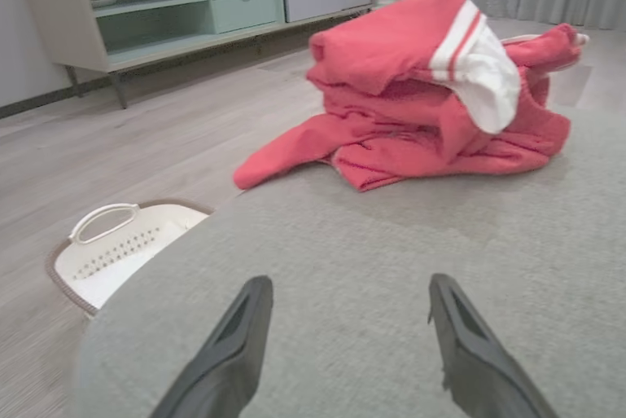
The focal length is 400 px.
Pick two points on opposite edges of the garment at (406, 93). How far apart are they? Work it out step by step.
Actual span: about 12.5 cm
Opposite edges: (395, 3), (416, 176)
Apparent span = sqrt((416 - 395)^2 + (176 - 3)^2) = 174 px
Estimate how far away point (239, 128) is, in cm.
136.1
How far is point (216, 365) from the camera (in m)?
0.078
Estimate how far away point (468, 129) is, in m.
0.241
